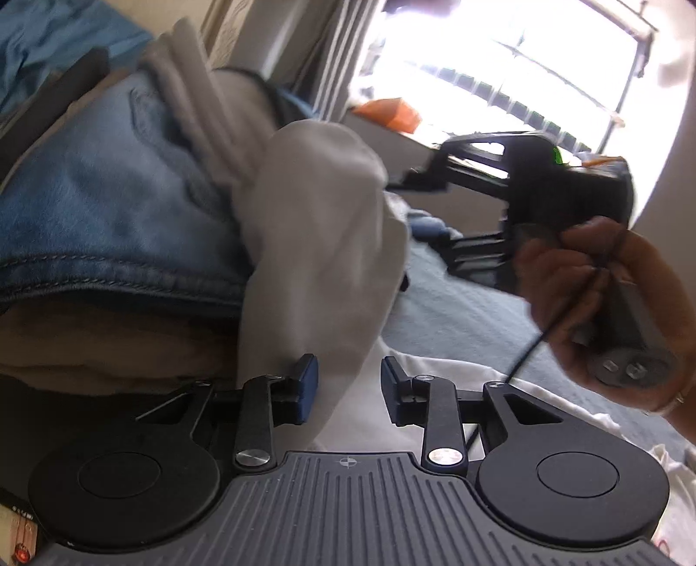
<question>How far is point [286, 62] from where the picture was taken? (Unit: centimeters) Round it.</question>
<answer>103 centimeters</answer>
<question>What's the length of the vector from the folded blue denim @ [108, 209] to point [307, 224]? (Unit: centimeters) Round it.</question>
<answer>9 centimeters</answer>
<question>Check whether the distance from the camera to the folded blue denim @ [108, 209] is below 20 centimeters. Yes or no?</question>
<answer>yes</answer>
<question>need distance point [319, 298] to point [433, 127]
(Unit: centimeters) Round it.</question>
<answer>193 centimeters</answer>
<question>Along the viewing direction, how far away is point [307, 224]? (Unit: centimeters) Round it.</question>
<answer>15 centimeters</answer>
